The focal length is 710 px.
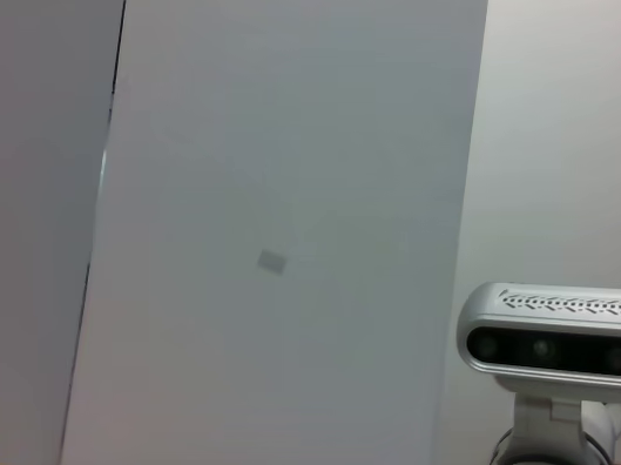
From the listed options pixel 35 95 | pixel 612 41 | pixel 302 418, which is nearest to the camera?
pixel 35 95

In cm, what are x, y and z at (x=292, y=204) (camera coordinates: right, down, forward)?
(-2.0, -3.1, 80.4)

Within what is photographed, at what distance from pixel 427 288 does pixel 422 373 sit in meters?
0.10

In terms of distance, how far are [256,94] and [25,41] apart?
0.26 m

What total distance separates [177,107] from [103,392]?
330mm

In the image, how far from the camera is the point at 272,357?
0.80 meters

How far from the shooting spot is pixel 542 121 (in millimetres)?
2443

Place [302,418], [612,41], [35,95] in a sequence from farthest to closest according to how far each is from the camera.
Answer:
[612,41], [302,418], [35,95]

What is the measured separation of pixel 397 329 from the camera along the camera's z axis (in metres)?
0.80

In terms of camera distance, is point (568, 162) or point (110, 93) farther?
point (568, 162)

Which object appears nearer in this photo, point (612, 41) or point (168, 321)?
point (168, 321)

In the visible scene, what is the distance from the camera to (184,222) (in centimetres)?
80.2

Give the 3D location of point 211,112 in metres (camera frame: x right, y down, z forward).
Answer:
(-0.111, -0.136, 0.805)

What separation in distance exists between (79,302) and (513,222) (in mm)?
1937

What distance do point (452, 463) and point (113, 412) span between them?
2199mm

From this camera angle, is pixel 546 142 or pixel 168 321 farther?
pixel 546 142

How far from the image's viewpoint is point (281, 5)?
2.652 ft

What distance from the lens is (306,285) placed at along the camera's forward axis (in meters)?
0.80

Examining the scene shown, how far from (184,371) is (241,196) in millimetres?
206

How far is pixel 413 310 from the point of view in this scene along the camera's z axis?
803 mm

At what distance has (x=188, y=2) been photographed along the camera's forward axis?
0.81m

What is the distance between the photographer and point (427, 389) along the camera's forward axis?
2.627 feet

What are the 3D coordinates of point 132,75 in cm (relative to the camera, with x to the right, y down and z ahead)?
(-20.1, -17.7, 80.4)
